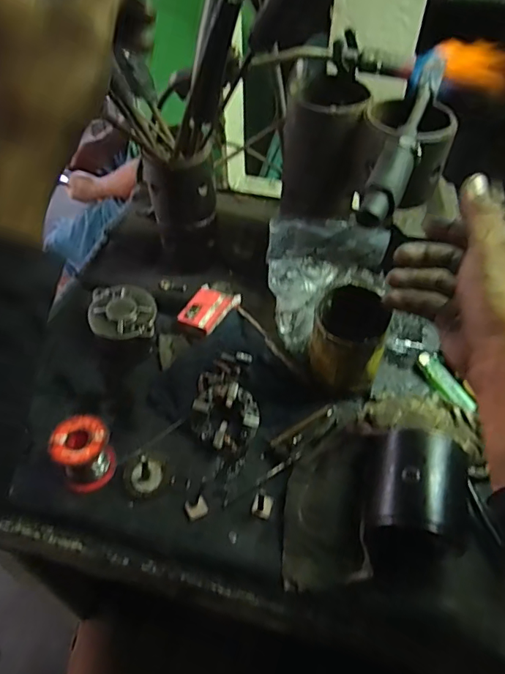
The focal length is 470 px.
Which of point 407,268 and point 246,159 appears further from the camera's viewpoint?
point 246,159

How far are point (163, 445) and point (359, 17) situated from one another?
65.1 cm

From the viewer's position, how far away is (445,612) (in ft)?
1.31

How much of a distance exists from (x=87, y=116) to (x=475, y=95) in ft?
8.60

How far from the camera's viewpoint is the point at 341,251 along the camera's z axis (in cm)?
59.2

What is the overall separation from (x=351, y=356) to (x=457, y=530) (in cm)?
16.9

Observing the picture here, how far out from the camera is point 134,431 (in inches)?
20.09

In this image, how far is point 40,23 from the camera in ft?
0.65

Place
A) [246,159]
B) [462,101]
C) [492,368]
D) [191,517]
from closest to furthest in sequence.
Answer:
[492,368] → [191,517] → [246,159] → [462,101]

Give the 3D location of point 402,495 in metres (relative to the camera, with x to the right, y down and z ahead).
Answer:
(0.126, 0.132, 0.400)

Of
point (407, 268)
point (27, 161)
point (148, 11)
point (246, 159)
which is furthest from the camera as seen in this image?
point (246, 159)

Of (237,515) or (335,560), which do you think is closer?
(335,560)

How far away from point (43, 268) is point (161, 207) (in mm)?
327

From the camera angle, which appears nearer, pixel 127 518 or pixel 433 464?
pixel 433 464

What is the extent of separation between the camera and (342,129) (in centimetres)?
47.4

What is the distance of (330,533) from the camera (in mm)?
419

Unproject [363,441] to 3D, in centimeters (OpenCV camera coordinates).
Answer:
(10.4, 9.8, 44.7)

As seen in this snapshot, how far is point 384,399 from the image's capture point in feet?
1.63

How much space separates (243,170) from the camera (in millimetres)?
734

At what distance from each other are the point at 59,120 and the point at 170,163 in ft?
1.04

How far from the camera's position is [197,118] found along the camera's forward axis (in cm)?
46.2

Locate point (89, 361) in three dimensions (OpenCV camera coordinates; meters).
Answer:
(-0.194, 0.028, 0.561)

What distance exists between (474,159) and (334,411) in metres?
2.50
